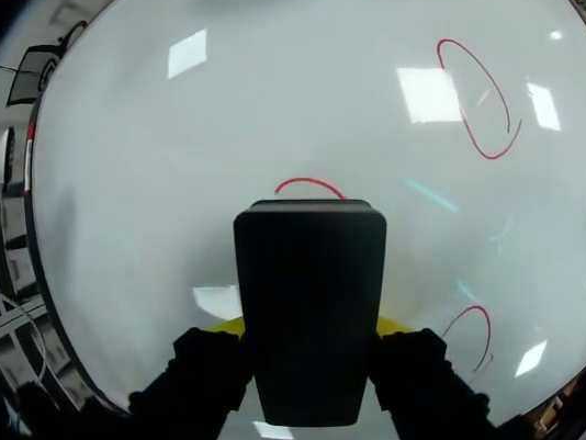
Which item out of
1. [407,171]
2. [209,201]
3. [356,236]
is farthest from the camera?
[209,201]

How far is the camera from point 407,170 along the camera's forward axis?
91mm

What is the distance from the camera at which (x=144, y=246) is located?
0.413 ft

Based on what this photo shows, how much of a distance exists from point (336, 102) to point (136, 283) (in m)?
0.168

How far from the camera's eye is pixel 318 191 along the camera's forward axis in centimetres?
10.1

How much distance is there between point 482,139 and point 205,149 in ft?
0.459

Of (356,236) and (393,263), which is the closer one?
(356,236)

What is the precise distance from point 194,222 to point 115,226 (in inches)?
3.06

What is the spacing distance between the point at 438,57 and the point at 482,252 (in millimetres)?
104

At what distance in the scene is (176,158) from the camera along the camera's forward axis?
0.371 ft

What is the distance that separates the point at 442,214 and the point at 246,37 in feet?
0.450

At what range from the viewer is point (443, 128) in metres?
0.085

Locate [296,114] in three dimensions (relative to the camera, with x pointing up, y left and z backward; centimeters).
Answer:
(4.8, -0.1, -9.8)

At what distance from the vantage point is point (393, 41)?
0.083 meters

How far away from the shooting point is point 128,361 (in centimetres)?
15.7

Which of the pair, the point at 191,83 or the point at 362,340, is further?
the point at 191,83

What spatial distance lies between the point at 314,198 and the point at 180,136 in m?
0.081

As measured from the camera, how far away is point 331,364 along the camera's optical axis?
0.077 meters

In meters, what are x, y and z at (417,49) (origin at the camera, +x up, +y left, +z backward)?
(0.088, -0.061, -0.081)

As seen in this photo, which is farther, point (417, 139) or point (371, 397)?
point (371, 397)

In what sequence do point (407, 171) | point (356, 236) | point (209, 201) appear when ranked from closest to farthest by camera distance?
point (356, 236)
point (407, 171)
point (209, 201)

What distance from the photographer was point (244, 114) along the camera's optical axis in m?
0.103

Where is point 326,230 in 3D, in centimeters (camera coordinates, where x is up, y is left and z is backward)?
(-0.3, -1.0, -7.1)
